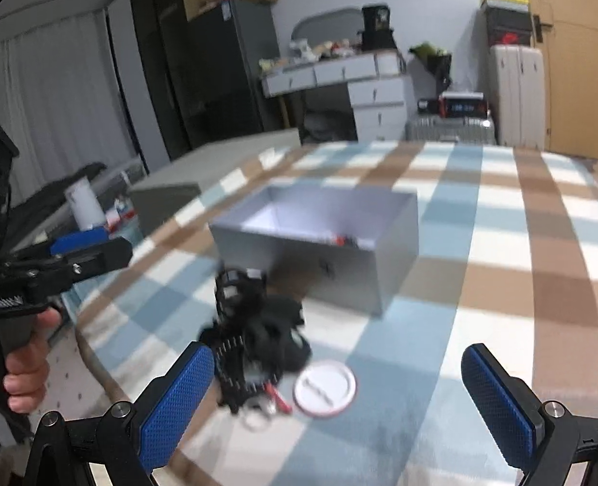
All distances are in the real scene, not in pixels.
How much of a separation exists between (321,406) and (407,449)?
60 millimetres

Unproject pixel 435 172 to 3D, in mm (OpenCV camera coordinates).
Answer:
(218, -117, 438)

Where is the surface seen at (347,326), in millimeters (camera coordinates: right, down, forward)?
(36, 64, 220)

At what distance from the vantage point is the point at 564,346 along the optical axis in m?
0.136

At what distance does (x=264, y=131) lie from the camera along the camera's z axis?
2085 millimetres

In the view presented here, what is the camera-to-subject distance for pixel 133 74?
238.7cm

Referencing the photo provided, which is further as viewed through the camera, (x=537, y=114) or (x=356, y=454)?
(x=537, y=114)

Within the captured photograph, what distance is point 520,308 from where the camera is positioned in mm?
179

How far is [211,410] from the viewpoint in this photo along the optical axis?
0.594 feet

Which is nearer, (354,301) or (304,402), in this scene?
(304,402)

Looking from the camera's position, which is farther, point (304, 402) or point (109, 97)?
point (109, 97)

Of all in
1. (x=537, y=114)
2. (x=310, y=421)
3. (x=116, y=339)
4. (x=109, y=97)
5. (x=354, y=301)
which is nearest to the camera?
(x=310, y=421)

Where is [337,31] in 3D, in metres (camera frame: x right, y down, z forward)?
(0.222, -1.541, 1.757)

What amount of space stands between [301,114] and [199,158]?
66.45 inches

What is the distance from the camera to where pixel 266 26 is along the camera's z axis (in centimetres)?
192.3

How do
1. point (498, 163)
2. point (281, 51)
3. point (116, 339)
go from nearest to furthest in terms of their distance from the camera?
point (116, 339), point (498, 163), point (281, 51)

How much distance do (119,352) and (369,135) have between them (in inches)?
71.03

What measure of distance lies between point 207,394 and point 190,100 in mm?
2663

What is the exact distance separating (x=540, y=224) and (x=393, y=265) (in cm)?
20.3

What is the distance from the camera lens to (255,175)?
64.6 cm

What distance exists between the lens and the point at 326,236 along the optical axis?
33.8cm

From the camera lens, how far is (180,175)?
67.1cm

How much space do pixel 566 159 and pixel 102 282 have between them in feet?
2.854
